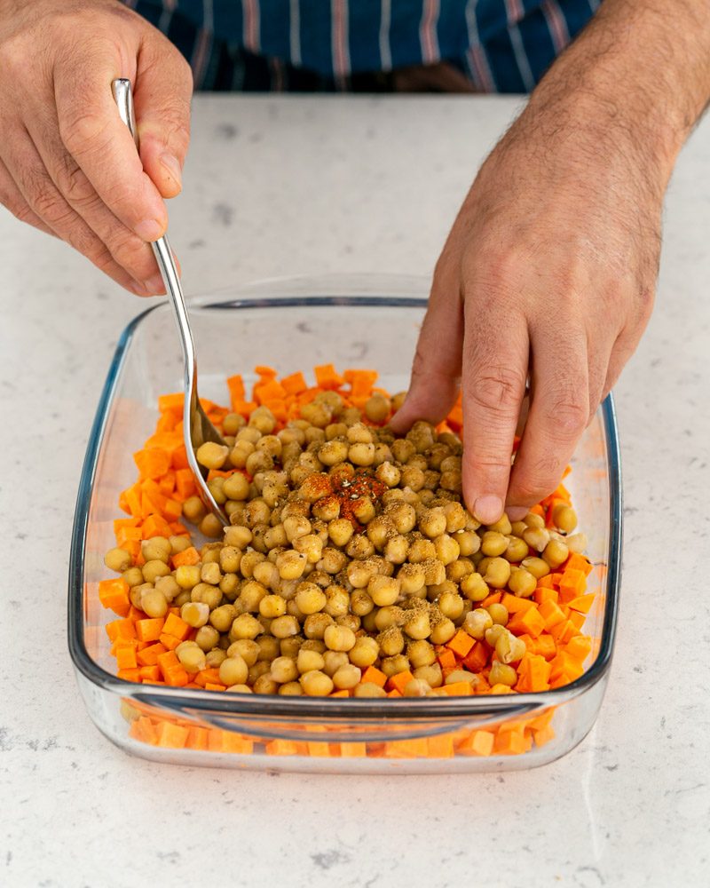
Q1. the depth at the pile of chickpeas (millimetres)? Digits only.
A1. 626

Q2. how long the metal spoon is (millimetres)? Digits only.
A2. 192

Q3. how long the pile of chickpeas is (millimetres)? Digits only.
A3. 193

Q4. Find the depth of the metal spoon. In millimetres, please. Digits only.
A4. 637

